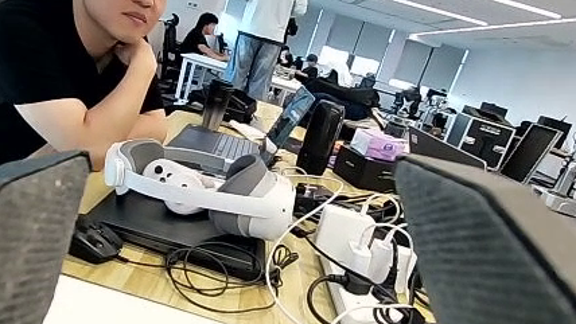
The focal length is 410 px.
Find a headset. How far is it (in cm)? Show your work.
Pixel: (249, 203)
Opposite edges: (104, 172), (293, 202)
Size in pixels = sqrt((293 - 104)**2 + (202 - 172)**2) = 191 px
True size ~ 29.0 cm
Depth = focal length * true size / size in pixels = 410 * 29.0 / 191 = 62.3 cm
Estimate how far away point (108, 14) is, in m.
0.729
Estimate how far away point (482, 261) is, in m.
0.065
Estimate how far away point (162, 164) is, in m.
0.663
